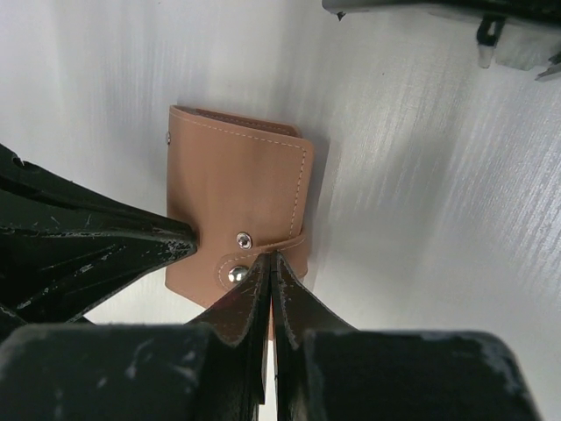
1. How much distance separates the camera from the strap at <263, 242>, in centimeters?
16 cm
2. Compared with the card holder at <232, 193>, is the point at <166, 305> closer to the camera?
no
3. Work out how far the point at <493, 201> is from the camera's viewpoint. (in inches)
5 in
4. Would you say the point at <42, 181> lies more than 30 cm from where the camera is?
no
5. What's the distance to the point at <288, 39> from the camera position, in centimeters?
14 cm
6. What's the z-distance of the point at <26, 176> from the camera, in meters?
0.13 m
